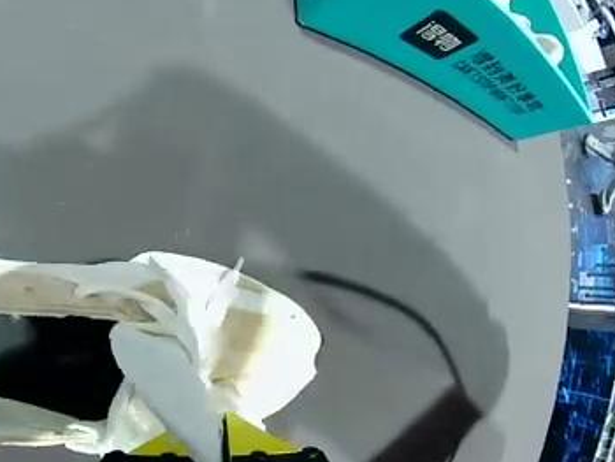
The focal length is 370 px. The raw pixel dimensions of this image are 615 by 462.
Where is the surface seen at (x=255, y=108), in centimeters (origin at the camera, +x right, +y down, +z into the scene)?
(-3.4, -9.1, 26.2)

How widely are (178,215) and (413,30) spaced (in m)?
0.254

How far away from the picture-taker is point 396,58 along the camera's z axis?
1.099ft

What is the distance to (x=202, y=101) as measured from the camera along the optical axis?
24.2cm

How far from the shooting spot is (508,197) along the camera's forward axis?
1.471 feet

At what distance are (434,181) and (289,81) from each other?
0.566 feet

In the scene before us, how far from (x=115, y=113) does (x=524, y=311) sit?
52.8 centimetres

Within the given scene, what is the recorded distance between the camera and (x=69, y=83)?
0.639ft

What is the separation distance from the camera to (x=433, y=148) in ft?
1.196

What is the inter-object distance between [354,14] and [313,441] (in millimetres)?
345

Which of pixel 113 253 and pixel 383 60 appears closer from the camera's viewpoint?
pixel 113 253

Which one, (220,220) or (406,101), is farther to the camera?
(406,101)

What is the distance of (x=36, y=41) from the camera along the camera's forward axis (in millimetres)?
183

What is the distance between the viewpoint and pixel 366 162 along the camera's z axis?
311 mm

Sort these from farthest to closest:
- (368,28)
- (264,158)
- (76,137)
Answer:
(368,28) → (264,158) → (76,137)

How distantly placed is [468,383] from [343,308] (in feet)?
0.696

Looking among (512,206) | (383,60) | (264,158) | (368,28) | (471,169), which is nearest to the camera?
(264,158)

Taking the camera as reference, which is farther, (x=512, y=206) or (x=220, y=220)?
(x=512, y=206)

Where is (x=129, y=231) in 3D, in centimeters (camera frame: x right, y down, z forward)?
(-10.7, -0.2, 20.7)

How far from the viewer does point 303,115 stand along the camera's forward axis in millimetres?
283

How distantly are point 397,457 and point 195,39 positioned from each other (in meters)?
0.403

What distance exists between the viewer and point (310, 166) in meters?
0.280

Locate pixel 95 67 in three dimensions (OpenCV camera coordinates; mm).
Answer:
(-133, -116, 205)
